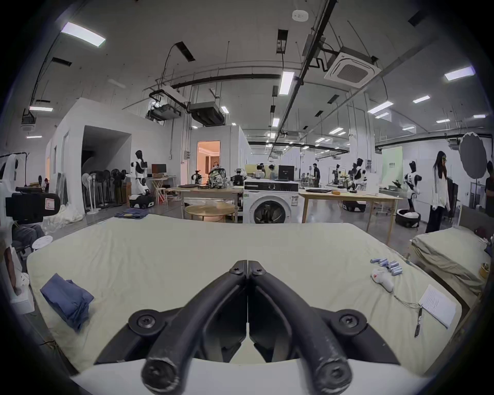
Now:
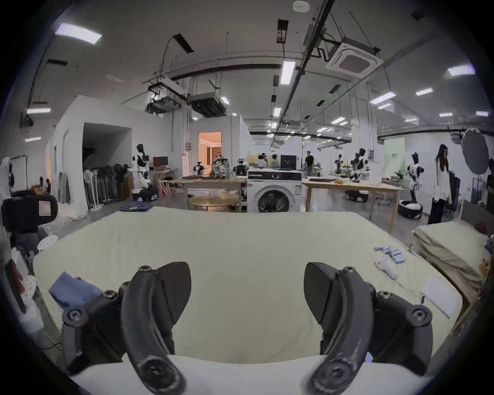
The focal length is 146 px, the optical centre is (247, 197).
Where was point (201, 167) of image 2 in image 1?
[198, 176]
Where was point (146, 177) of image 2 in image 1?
[144, 183]
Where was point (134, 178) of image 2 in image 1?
[132, 184]
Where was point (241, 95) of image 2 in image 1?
[240, 105]
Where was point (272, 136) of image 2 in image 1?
[271, 146]
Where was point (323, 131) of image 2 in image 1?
[321, 142]
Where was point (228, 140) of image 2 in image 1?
[226, 149]
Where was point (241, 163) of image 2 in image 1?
[238, 173]
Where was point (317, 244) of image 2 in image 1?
[311, 256]
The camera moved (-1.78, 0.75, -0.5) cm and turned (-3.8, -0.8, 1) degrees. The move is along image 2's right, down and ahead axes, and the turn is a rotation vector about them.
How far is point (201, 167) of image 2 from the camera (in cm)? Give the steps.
In image 1: (198, 176)
Lens distortion: small
Without the rotation = (198, 176) rotated by (3.8, 0.8, -1) degrees = (199, 167)
Disparity in x = 199 - 201 = -2 px, too small to triangulate
Depth by eye ≈ 375.5 cm
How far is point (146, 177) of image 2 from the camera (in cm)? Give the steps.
In image 1: (144, 183)
Lens distortion: too large to triangulate
Depth by eye ≈ 335.1 cm
